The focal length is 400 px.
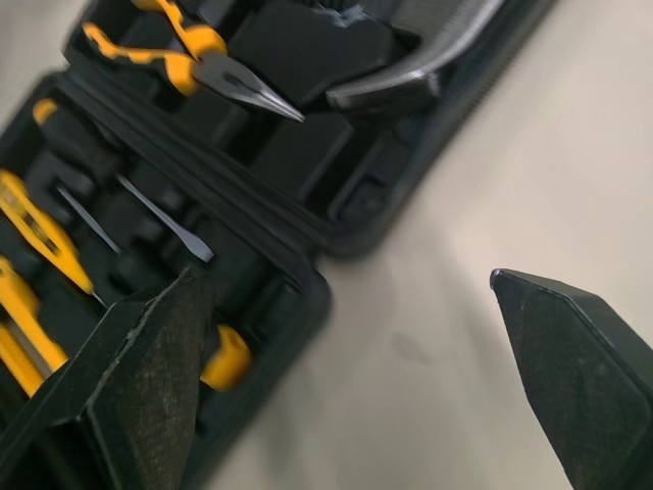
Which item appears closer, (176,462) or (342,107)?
(176,462)

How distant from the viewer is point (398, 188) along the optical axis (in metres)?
0.142

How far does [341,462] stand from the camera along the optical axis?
0.468 feet

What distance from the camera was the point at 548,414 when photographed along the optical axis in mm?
77

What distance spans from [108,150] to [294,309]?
5.74 inches

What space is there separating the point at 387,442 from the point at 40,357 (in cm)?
17.1

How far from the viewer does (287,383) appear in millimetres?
159

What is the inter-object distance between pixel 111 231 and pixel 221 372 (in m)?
0.100

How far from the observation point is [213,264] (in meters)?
0.169

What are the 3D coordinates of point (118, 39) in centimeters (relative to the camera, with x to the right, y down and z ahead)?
(-12.3, -12.2, 23.6)

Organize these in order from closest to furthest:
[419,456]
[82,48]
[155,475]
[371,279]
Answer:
[155,475] < [419,456] < [371,279] < [82,48]

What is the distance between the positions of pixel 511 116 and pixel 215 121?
0.431 ft

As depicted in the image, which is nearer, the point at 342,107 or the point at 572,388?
the point at 572,388

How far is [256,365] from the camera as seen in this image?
14.1cm

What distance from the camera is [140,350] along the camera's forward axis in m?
0.063

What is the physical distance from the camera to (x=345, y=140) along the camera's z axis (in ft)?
0.536

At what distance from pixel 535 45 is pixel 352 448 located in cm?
17.9

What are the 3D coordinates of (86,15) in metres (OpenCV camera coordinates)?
(-0.142, -0.136, 0.235)

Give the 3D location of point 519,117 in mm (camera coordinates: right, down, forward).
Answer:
(78, -52, 161)

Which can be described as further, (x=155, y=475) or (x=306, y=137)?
(x=306, y=137)

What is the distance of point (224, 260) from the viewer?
0.167 meters

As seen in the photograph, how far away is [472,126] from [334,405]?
0.413 feet

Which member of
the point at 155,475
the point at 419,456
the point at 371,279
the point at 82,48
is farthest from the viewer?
the point at 82,48
